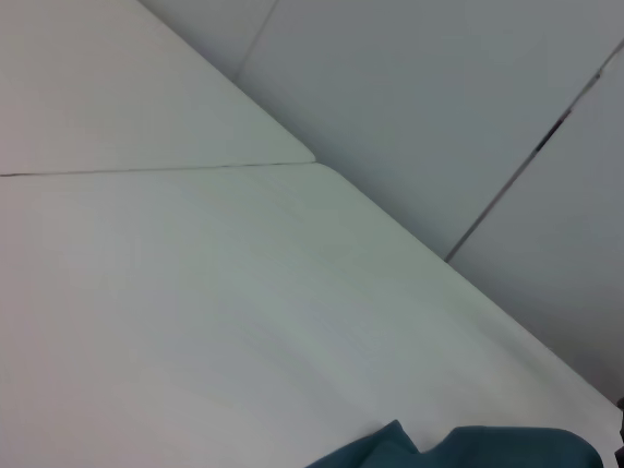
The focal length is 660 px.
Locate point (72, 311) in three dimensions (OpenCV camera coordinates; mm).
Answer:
(-134, 43, 371)

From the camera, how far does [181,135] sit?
667 millimetres

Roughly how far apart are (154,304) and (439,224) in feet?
1.61

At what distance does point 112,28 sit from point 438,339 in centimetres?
54.3

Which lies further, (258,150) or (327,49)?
(327,49)

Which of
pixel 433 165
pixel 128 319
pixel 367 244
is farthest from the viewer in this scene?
pixel 433 165

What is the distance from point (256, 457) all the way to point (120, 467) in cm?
8.0

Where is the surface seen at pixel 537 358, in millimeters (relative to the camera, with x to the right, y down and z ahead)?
(236, 130, 707)

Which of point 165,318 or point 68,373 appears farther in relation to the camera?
point 165,318

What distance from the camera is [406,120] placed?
831 mm

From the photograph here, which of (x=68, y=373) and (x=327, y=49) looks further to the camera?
(x=327, y=49)

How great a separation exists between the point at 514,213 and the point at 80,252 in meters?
0.53

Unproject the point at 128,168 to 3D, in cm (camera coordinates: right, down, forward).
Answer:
(-15.2, -5.4, 54.5)

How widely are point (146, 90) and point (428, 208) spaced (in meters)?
0.37

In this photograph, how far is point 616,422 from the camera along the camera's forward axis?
0.68 meters

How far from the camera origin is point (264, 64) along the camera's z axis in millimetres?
917

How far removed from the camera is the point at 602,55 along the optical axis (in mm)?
715

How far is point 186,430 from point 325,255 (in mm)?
299

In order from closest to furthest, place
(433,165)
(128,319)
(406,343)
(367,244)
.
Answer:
(128,319) → (406,343) → (367,244) → (433,165)

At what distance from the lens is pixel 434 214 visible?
83.2 centimetres

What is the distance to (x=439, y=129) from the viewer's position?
0.81m

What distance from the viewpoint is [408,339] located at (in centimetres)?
57.6

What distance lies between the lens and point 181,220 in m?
0.52
